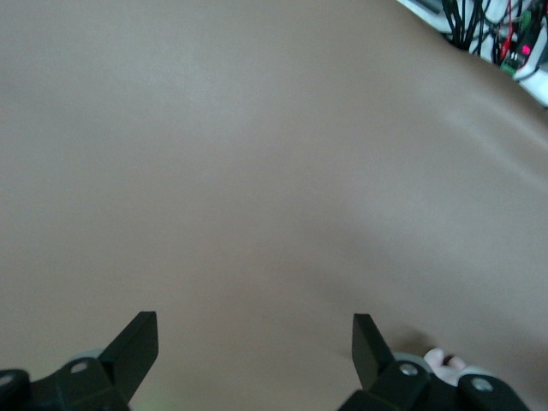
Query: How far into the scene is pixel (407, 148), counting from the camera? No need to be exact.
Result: Roughly 0.59 meters from the viewpoint.
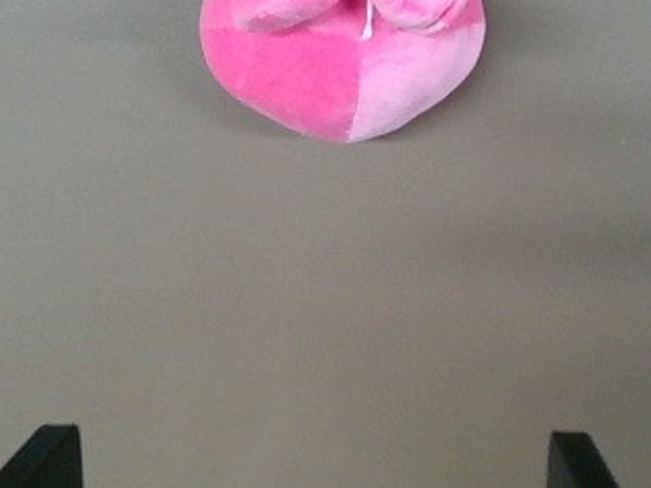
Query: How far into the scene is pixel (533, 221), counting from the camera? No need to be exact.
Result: Roughly 0.62 meters from the viewpoint.
